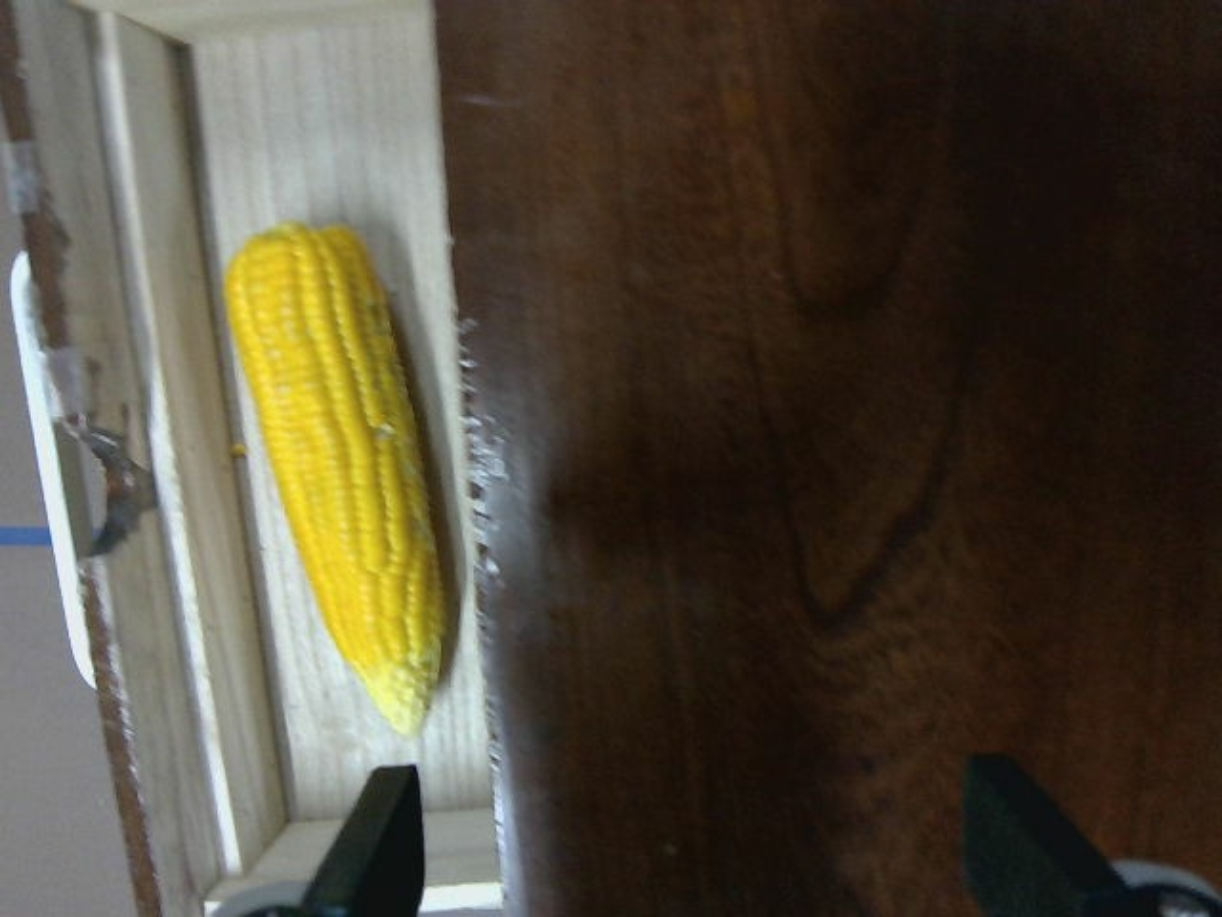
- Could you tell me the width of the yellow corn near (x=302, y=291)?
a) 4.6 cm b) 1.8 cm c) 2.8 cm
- a)
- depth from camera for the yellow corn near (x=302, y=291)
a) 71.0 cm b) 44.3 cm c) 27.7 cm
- c)
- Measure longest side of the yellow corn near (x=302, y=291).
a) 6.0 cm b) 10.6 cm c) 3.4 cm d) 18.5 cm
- d)
